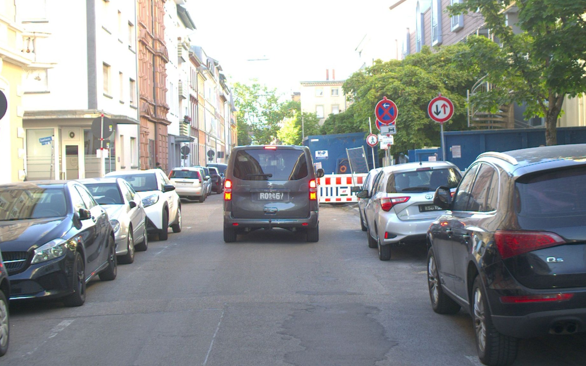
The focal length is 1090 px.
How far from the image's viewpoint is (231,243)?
68.9 feet

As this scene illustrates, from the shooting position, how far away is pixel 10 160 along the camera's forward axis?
26761 millimetres

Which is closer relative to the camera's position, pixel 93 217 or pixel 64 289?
pixel 64 289

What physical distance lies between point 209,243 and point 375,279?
6989 millimetres

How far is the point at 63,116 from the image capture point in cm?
4120

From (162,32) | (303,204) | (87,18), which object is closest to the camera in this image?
(303,204)

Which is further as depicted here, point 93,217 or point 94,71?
point 94,71

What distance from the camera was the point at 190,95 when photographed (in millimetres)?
78969

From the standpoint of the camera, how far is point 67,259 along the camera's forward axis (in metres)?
12.1

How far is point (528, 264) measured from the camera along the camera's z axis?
26.2ft

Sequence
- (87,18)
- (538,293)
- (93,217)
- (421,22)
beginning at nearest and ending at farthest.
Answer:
(538,293) → (93,217) → (87,18) → (421,22)

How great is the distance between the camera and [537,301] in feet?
25.6

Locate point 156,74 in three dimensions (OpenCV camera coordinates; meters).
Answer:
(-7.38, -5.81, 59.10)

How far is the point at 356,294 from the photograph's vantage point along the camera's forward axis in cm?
1315

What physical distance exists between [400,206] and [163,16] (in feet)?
153

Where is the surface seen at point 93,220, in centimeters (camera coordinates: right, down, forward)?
(-235, 44, 1288)

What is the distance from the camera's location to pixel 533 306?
7770 millimetres

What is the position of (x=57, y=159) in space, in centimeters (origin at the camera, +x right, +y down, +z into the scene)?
(-912, -89, 4223)

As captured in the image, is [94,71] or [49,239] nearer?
[49,239]

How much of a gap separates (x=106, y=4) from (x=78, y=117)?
4647 millimetres

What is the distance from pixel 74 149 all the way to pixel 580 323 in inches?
1460

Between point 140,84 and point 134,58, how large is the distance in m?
1.84

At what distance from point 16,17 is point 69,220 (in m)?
14.7
